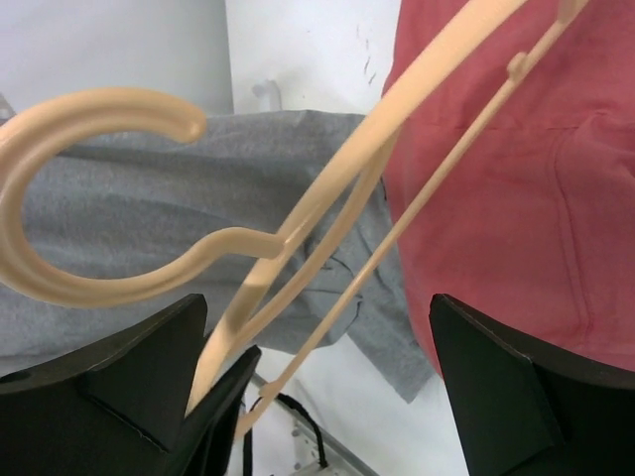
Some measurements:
<question>The grey garment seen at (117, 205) right of the gripper? Yes or no?</question>
<answer>no</answer>
<question>Could you estimate how far the grey garment is from the camera, in cm? Digits only.</question>
<answer>33.4</answer>
